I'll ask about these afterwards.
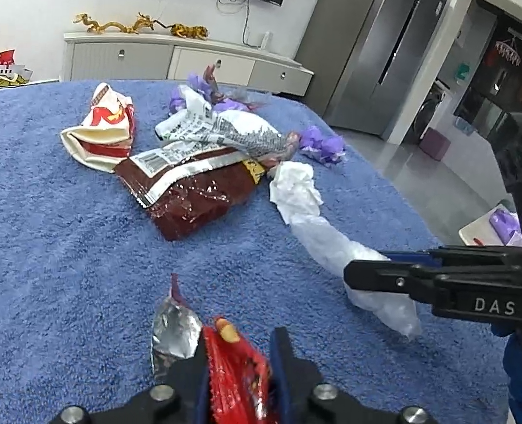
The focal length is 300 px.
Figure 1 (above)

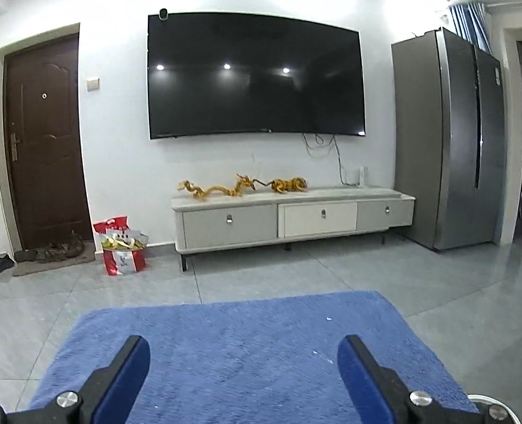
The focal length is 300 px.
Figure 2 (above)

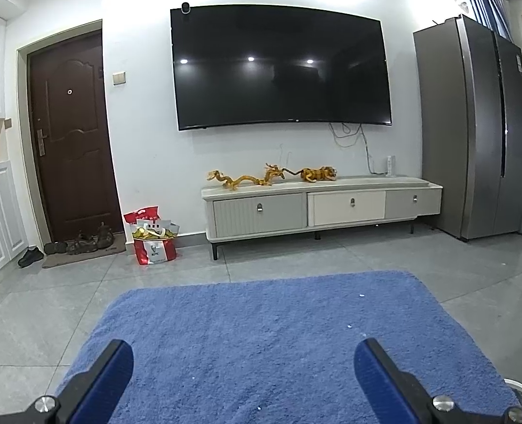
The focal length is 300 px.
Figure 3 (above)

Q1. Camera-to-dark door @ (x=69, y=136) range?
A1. 88.0 inches

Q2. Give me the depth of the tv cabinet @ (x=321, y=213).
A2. 75.6 inches

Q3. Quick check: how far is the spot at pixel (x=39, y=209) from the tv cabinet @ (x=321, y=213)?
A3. 96.9 inches

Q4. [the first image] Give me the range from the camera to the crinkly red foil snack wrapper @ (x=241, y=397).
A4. 3.1 inches

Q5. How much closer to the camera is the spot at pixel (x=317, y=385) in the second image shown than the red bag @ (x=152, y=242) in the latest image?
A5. 58.0 inches

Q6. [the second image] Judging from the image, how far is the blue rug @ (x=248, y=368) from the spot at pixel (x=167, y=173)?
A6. 67.0 inches

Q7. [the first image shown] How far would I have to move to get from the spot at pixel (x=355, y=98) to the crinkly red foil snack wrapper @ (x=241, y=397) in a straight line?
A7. 98.7 inches

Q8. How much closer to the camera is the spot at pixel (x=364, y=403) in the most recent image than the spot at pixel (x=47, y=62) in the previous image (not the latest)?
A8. 65.1 inches

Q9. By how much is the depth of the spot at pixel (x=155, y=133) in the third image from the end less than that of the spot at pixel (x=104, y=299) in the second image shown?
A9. 44.0 inches

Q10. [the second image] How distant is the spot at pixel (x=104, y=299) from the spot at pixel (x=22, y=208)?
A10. 63.0 inches

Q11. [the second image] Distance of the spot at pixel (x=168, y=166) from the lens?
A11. 74.1 inches

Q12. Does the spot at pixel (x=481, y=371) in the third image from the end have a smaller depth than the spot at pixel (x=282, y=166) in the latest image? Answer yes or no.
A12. yes

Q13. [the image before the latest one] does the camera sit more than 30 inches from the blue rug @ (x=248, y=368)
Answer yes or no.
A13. no

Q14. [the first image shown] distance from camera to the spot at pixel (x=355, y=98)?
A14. 88.2 inches

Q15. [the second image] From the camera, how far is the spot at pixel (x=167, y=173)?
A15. 74.3 inches

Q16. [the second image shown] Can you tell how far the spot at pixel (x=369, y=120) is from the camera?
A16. 88.5 inches

